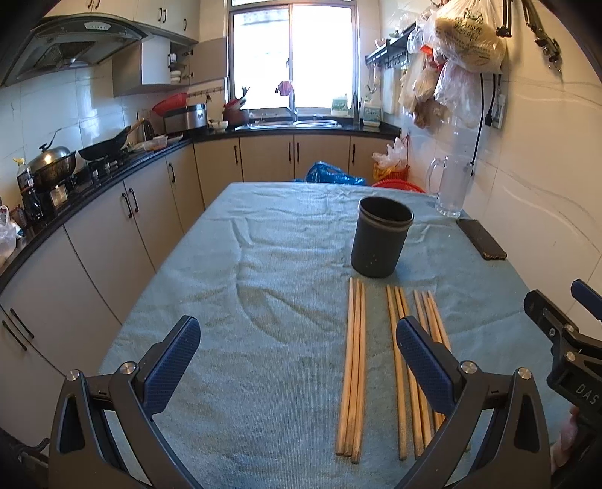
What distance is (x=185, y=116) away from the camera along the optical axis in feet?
4.05

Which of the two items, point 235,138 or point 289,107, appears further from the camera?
point 289,107

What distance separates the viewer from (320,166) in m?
1.01

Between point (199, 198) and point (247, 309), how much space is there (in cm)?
155.9

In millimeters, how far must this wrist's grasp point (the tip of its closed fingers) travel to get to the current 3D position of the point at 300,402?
99

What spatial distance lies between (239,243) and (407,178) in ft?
4.06

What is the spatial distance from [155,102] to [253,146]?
3.671 feet

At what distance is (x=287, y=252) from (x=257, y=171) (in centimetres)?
129.8

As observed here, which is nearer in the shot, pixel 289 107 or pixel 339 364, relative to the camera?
pixel 339 364

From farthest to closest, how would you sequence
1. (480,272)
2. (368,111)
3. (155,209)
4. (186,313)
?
(368,111) > (155,209) > (480,272) > (186,313)

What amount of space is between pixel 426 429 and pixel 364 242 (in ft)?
0.76

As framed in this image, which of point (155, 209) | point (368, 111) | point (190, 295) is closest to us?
point (190, 295)

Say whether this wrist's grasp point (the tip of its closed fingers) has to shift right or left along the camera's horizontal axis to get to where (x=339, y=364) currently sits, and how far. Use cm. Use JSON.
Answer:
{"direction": "right", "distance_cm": 3.8}

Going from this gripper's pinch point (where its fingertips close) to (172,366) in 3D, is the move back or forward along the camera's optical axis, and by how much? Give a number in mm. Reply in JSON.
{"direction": "back", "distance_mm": 56}

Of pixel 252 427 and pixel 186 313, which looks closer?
pixel 252 427

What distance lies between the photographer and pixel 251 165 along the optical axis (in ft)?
4.82

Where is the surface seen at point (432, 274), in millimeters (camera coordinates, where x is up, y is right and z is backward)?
(-34, 196, -300)

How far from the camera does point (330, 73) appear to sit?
1.56 m

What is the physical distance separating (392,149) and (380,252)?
110.7 cm

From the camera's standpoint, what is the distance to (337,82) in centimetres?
160.0

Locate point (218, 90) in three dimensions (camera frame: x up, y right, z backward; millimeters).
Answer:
(1401, -699, -1571)

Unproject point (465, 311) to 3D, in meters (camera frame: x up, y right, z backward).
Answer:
(-0.078, 0.216, -0.237)

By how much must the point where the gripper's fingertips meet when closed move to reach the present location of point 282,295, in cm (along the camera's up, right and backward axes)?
(-1.8, -2.0, -14.0)

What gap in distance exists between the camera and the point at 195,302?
0.834 feet

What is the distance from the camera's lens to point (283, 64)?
1532mm

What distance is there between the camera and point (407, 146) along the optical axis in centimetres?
119.6

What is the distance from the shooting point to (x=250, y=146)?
139.4 centimetres
